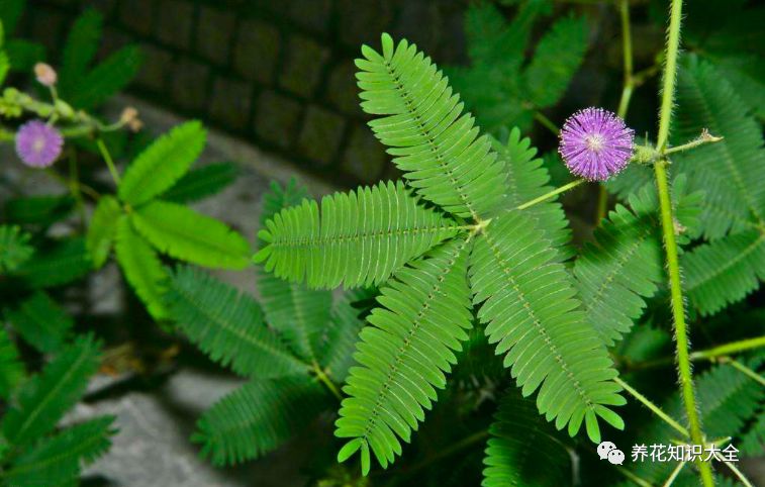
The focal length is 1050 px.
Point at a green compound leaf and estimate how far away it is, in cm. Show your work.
Position in the image: (407, 352)
Edges: (365, 469), (458, 238)
Span in pixels = √((458 − 365)² + (469 − 238)²) = 249 px
Physical span ≈ 6.5 cm
Distance from the camera = focal length × physical span ÷ span in pixels = 1050 × 6.5 ÷ 249 = 27.4 cm
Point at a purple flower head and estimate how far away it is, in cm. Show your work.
Position in the image: (595, 143)
Edges: (561, 134), (632, 154)
Span in pixels = √((632 − 561)² + (154 − 134)²) = 74 px
Physical span ≈ 1.8 cm
Distance from the camera = focal length × physical span ÷ span in pixels = 1050 × 1.8 ÷ 74 = 25.5 cm
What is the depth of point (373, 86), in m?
0.283
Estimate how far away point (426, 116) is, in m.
0.283
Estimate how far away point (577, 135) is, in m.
0.264
